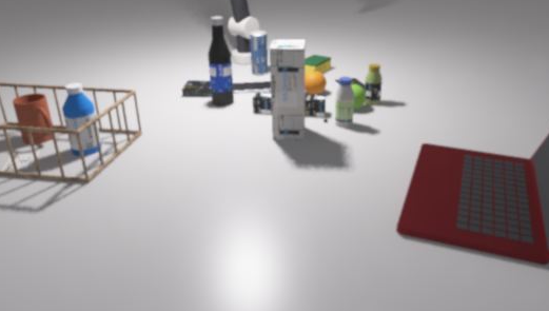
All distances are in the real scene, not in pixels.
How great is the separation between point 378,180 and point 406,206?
0.108 m

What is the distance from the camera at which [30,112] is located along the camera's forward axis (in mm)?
1046

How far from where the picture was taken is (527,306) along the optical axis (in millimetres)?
609

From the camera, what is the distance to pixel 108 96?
134.5 centimetres

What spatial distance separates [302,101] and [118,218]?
44.4cm

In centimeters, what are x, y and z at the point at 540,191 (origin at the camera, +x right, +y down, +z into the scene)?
(46.6, 6.3, 80.1)

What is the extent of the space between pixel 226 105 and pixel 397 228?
65.5 cm

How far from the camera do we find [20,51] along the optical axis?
5.924 ft

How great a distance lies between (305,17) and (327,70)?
888 millimetres

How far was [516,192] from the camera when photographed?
2.699 feet

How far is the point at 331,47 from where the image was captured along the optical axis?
1.766 m

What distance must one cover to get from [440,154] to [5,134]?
2.795 ft

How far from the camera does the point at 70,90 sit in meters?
0.970

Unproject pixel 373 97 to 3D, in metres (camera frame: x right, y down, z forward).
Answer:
(0.264, -0.153, 1.221)

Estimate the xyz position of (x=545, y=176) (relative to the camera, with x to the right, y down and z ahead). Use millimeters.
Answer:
(481, 38, 809)

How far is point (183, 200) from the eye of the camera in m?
0.858

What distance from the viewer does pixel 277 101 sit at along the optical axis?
102.6cm
